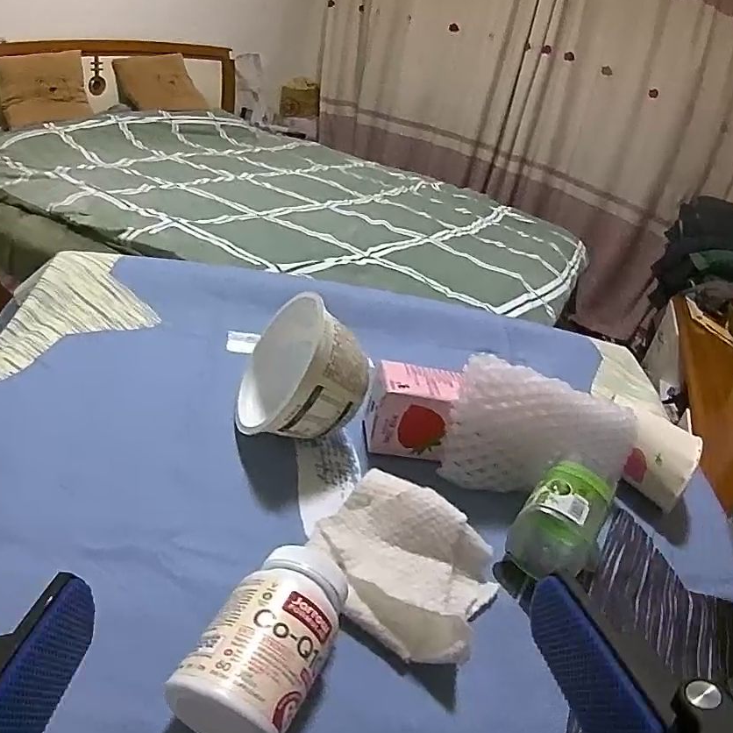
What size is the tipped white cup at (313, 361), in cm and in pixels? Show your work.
Physical span ≈ 7.6 cm
Endpoints: (284, 437), (332, 314)
Apparent span = sqrt((332 - 284)^2 + (437 - 314)^2) = 132 px
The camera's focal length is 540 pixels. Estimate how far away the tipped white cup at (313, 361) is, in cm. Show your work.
Depth = focal length * physical span / apparent span = 540 * 7.6 / 132 = 31.1 cm
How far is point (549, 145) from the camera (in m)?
2.441
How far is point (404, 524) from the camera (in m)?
0.277
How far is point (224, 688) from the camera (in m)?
0.167
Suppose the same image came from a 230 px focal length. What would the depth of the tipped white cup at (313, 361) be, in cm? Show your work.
Depth = focal length * physical span / apparent span = 230 * 7.6 / 132 = 13.2 cm
